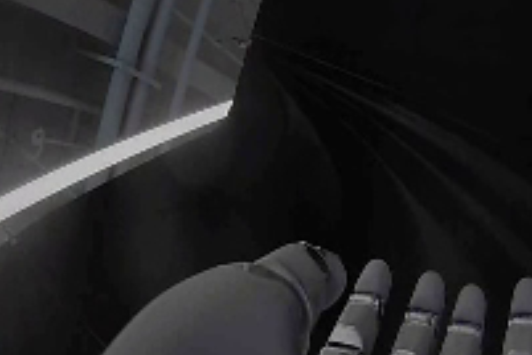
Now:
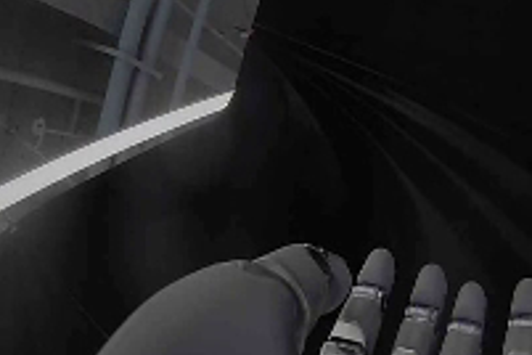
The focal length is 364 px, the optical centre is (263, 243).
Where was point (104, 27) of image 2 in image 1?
[103, 38]
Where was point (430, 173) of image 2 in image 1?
[428, 183]
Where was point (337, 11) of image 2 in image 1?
[335, 22]
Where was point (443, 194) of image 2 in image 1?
[441, 204]
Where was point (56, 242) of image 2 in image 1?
[57, 255]
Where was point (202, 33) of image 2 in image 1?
[201, 42]
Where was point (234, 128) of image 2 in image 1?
[233, 137]
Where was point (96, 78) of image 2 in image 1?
[95, 88]
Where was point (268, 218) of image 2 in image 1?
[268, 229]
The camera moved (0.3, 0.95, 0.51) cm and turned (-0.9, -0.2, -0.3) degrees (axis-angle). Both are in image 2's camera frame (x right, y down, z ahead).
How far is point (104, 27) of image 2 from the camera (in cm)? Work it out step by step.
Same point in image 1: (103, 38)
Lens distortion: too large to triangulate
Depth ~ 220.8 cm
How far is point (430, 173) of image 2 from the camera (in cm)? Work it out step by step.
Same point in image 1: (428, 183)
Lens distortion: too large to triangulate
Depth ~ 100.3 cm
